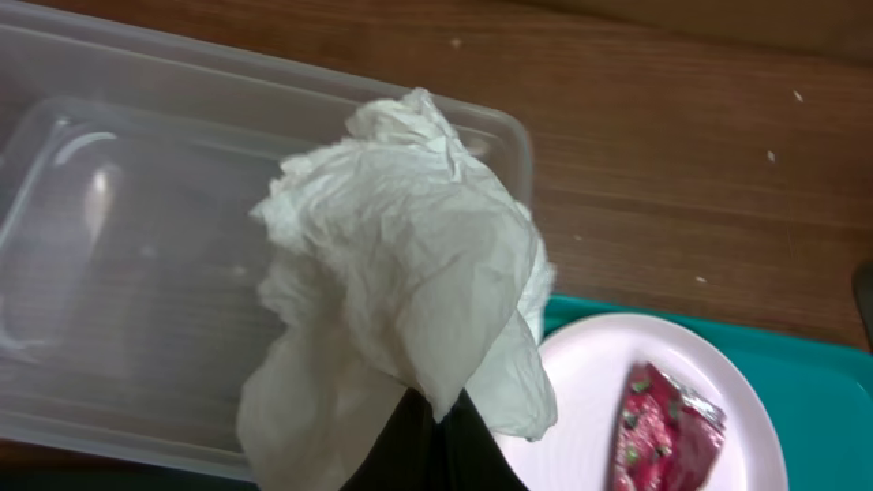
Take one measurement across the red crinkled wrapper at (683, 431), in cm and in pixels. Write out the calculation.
Physical span ≈ 6.9 cm
Opposite edges: (616, 425), (724, 436)
Apparent span = √((724 − 616)² + (436 − 425)²) = 109 px
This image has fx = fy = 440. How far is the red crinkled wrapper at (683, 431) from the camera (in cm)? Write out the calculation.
Depth = focal length × physical span / apparent span = 440 × 6.9 / 109 = 27.9 cm
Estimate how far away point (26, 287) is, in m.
0.276
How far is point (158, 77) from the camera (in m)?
0.239
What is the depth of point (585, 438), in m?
0.282
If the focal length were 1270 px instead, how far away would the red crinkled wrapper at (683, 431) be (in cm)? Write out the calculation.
Depth = focal length × physical span / apparent span = 1270 × 6.9 / 109 = 80.4 cm
